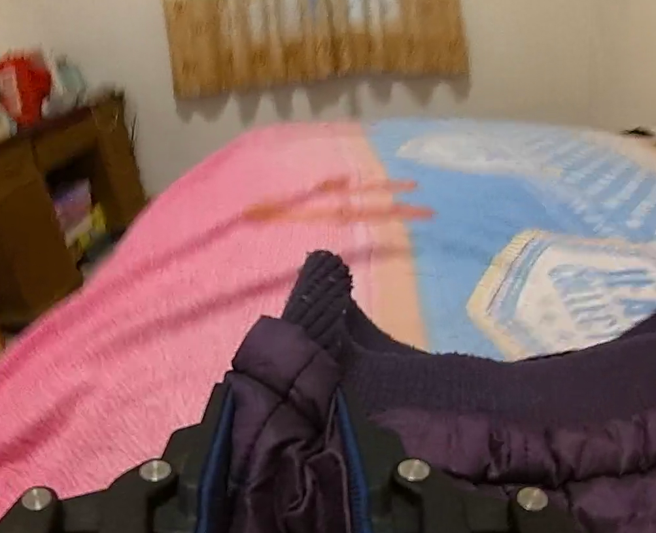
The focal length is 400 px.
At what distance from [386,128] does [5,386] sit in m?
1.065

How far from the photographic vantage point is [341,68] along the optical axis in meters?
1.753

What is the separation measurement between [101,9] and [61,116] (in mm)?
786

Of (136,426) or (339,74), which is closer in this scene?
(136,426)

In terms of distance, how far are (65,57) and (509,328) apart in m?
2.371

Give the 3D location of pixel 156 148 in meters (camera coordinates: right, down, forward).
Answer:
(-0.916, -0.658, 1.985)

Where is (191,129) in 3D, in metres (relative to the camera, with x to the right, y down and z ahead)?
(-0.703, -0.733, 1.949)

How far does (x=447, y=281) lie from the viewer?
41.6 centimetres

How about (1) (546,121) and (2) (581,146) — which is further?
(1) (546,121)

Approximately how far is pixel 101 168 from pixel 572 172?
73.04 inches

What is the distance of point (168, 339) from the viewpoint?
13.20 inches

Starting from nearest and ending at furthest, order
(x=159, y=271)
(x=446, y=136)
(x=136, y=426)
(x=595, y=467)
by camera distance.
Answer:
1. (x=595, y=467)
2. (x=136, y=426)
3. (x=159, y=271)
4. (x=446, y=136)

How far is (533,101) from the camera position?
1.804 meters

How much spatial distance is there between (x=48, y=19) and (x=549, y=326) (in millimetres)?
2550

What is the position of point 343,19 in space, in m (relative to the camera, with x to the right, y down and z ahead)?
(0.104, -1.157, 1.631)

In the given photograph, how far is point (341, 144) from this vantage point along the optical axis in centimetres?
93.5

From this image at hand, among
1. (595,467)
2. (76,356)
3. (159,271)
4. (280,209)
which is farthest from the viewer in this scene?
(280,209)

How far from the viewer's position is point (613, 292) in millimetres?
374

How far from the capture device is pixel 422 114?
191.2cm

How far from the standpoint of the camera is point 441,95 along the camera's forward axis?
1.851m

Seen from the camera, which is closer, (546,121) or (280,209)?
(280,209)

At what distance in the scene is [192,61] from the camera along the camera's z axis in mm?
1707

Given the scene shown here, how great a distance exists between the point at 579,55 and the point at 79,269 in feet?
8.784
